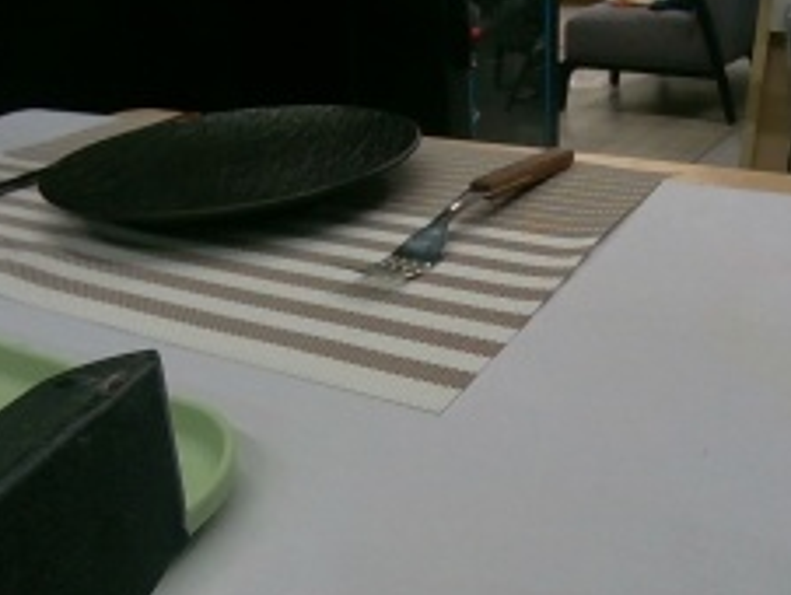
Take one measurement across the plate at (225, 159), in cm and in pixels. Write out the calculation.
Real size ≈ 20.5 cm
Opposite edges: (39, 182), (419, 146)
Apparent size = √((419 - 39)² + (182 - 146)²) = 382 px
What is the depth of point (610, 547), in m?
0.192
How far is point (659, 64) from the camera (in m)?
3.130
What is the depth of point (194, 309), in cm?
31.5
